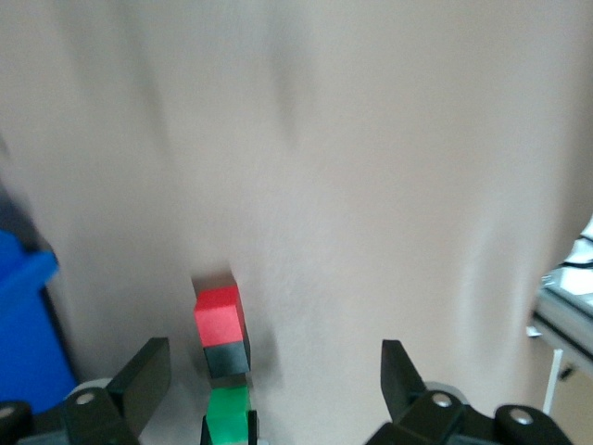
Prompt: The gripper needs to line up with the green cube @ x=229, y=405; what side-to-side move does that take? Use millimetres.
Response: Close to 50 mm left.

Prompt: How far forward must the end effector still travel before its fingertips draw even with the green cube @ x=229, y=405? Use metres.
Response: Around 0.132 m to go.

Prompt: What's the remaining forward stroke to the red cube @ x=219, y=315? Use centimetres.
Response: It's 10.4 cm.

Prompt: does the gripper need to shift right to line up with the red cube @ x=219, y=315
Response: nope

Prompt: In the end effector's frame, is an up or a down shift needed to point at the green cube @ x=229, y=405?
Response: The gripper should go down.

